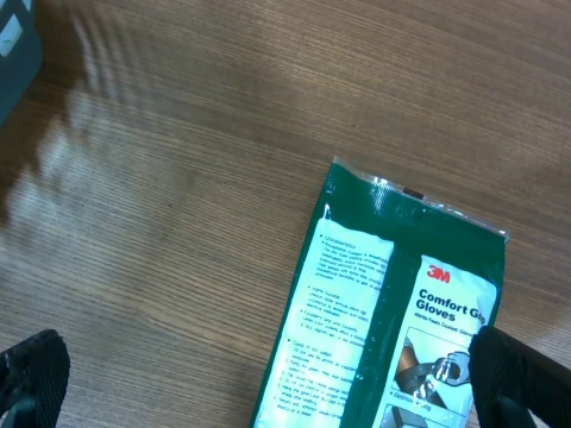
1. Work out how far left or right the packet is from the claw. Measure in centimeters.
right: 7.7 centimetres
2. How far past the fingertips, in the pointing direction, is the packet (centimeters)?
around 12.1 centimetres
